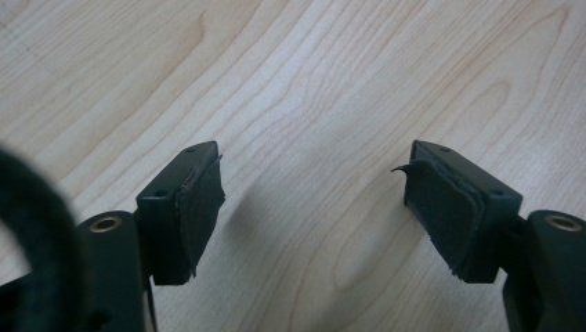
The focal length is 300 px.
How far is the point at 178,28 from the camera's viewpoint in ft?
0.492

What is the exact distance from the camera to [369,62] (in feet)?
0.430

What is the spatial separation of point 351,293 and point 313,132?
6.2cm

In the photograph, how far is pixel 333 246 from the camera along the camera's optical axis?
0.345 feet

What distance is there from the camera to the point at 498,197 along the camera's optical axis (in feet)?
0.212

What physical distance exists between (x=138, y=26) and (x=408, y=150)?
14.5 centimetres

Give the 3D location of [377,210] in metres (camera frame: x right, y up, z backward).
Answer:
(0.031, -0.016, -0.108)

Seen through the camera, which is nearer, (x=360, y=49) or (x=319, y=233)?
(x=319, y=233)

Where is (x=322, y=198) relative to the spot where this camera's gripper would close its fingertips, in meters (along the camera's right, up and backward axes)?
(0.001, -0.010, 0.000)

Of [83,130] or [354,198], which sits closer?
[354,198]

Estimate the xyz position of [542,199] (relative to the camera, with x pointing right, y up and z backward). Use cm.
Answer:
(8.7, -1.2, -10.4)

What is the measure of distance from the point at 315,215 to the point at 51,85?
0.142 metres

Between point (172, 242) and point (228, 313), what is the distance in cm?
4.5

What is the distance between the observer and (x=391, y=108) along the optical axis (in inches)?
4.81

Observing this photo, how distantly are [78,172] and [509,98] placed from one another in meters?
0.180

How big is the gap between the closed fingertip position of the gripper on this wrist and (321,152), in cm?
1.0

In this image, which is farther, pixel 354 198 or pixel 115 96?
pixel 115 96

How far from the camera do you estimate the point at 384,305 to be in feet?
0.318

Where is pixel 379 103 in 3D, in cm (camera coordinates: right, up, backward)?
(3.6, 2.6, -12.4)

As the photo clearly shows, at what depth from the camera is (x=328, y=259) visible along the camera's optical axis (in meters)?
0.104

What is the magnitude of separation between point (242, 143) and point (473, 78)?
0.326 feet

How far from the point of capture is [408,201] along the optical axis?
107 mm

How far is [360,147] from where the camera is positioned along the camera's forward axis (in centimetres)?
11.7

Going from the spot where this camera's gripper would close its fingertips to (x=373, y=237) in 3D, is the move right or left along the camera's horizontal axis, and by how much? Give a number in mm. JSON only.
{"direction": "right", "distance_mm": 18}

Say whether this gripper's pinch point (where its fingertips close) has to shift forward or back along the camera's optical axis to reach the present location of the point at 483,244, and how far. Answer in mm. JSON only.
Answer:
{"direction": "back", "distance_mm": 44}
